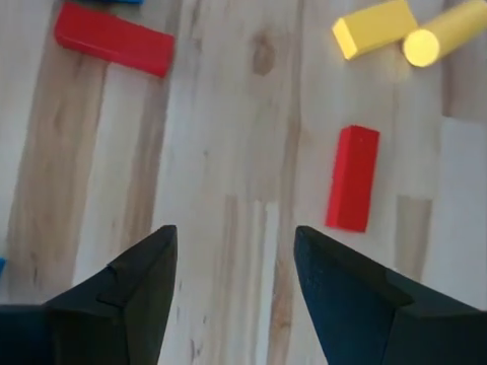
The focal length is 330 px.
Operator: Viewing this photo on a small screen that starts at the top and scrolls down, which of the yellow block at pixel (378, 24) or the red block at pixel (349, 201) comes into view last?
Robot: the red block
Operator: Scanning the photo from top to bottom, do you reach the red block at pixel (349, 201) after the yellow block at pixel (378, 24)?
Robot: yes
Operator: Is the red block at pixel (349, 201) lost if only the right half of the frame is kept?
Robot: no
